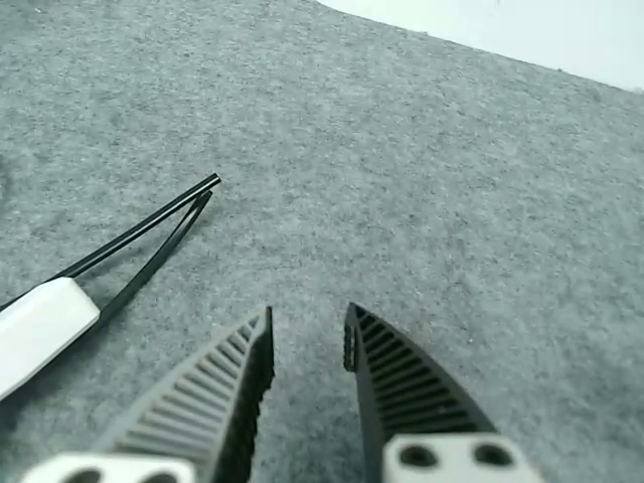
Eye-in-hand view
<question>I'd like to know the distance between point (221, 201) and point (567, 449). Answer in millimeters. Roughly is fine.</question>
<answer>176 mm</answer>
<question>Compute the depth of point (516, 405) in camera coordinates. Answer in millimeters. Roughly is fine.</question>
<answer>186 mm</answer>
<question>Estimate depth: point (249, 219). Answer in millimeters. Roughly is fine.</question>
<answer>202 mm</answer>
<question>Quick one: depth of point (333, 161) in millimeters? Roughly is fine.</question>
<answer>235 mm</answer>
